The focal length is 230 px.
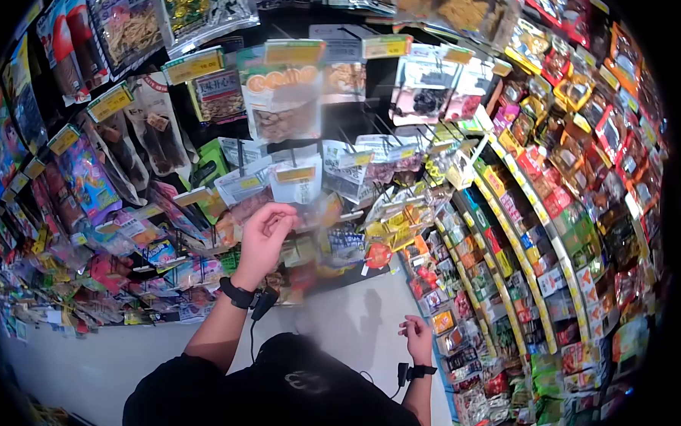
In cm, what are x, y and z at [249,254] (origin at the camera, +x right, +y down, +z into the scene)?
(-15.4, 7.2, 37.2)

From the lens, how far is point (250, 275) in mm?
371

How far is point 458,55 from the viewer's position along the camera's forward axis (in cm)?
34.7

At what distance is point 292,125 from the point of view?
47.9 centimetres

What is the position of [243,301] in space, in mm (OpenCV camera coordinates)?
(-167, 155, 361)

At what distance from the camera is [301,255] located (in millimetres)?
1058

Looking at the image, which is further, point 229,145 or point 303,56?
point 229,145

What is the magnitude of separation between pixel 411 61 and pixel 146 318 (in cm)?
208.7

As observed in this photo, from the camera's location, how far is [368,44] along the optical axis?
0.952 ft

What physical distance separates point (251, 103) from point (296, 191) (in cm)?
25.2

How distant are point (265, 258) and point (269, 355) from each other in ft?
1.476

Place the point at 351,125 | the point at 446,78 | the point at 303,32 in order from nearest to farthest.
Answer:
1. the point at 303,32
2. the point at 446,78
3. the point at 351,125

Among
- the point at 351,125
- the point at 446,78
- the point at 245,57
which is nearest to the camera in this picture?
the point at 245,57

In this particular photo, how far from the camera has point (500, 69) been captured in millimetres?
393

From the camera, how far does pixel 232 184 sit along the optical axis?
1.507 feet

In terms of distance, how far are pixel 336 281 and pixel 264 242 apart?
4.351ft

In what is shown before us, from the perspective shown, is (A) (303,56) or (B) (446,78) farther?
(B) (446,78)

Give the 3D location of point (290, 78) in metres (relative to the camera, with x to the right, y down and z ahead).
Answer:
(-0.088, -0.250, 0.375)

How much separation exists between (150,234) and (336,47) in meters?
0.758

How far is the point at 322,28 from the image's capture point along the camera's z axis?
417 millimetres

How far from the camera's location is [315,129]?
1.713 ft

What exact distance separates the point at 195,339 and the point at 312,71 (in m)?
0.551

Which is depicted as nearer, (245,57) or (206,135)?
(245,57)
